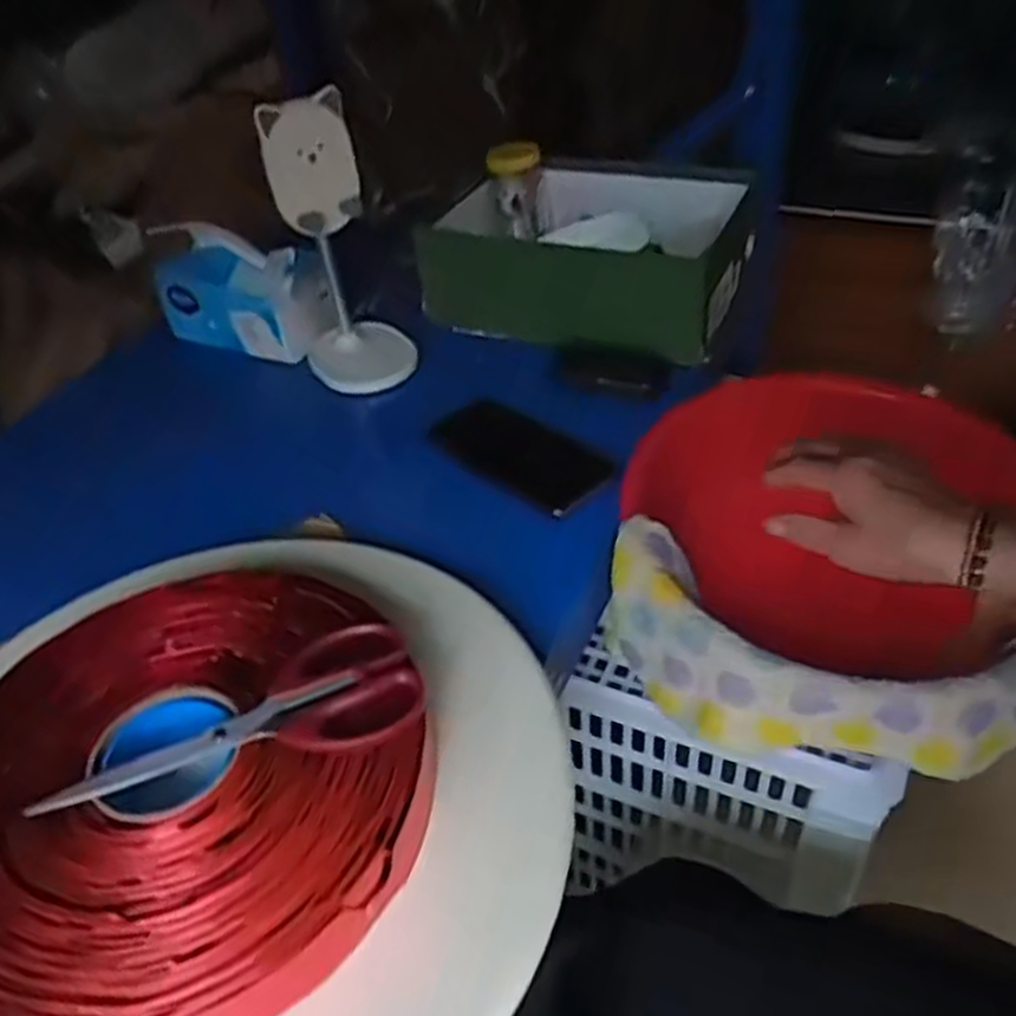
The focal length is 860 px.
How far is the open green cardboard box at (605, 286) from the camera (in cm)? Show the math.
Edges: (414, 232), (750, 254)
Physical size across the view ≈ 35.2 cm
Size in pixels = √((750 − 414)² + (254 − 232)²) = 337 px
Depth = focal length × physical size / size in pixels = 860 × 35.2 / 337 = 89.8 cm
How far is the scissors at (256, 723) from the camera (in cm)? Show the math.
Edges: (22, 810), (420, 677)
Physical size across the view ≈ 22.9 cm
Size in pixels = √((420 − 22)² + (810 − 677)²) = 420 px
Depth = focal length × physical size / size in pixels = 860 × 22.9 / 420 = 46.9 cm
